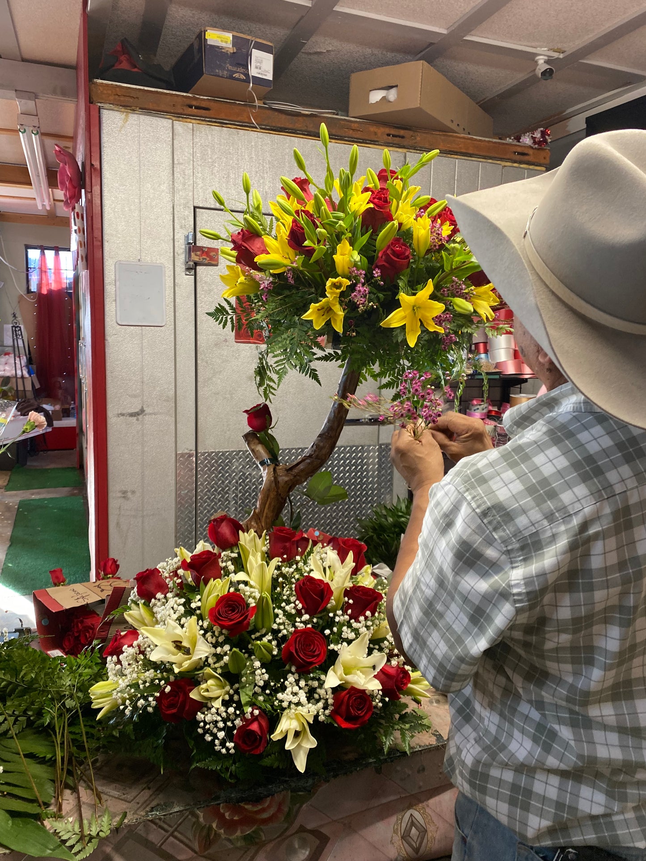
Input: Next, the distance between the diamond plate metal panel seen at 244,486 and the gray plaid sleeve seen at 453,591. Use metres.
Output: 2.32 metres
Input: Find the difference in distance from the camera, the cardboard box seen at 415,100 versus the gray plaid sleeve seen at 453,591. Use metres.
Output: 2.09 metres
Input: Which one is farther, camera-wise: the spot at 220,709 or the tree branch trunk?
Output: The tree branch trunk
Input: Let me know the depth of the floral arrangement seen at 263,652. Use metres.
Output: 1.49 metres
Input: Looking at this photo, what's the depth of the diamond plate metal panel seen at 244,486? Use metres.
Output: 3.51 metres
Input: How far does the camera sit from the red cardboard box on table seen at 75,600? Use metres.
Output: 1.89 metres
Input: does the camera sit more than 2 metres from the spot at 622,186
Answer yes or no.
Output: No
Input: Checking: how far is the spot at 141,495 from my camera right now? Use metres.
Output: 3.34 metres
